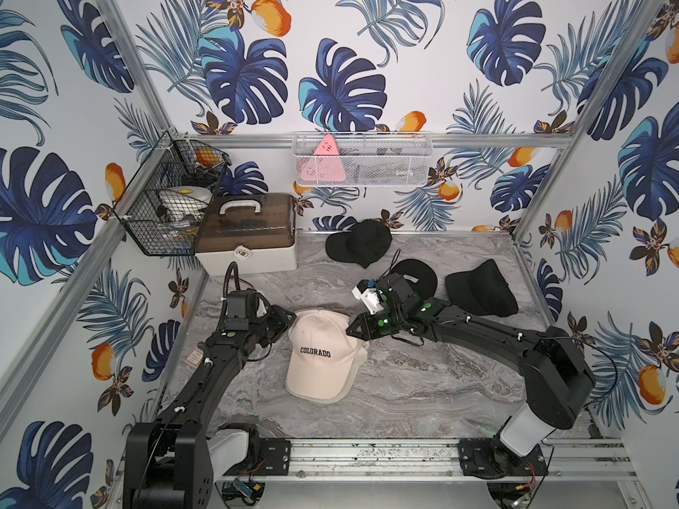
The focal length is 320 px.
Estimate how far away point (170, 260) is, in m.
0.98
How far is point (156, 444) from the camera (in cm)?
44.2
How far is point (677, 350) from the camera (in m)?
0.64
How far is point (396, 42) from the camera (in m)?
0.76
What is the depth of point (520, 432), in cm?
59.8
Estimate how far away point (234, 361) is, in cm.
57.9
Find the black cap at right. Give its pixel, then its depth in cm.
(484, 289), 103.0 cm
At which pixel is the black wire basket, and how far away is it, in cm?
(166, 212), 85.3 cm
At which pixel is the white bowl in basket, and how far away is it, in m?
(189, 204), 0.818 m
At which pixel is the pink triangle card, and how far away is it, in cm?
(325, 165), 90.5 cm
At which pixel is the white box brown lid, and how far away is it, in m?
(239, 231), 1.126 m
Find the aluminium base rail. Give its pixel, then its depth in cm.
(570, 460), 77.4 cm
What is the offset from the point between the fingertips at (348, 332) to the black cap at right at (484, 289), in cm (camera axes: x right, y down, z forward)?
44.0, -9.8, 20.1
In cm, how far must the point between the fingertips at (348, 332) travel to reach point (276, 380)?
25.6
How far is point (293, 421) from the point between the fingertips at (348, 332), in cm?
26.9
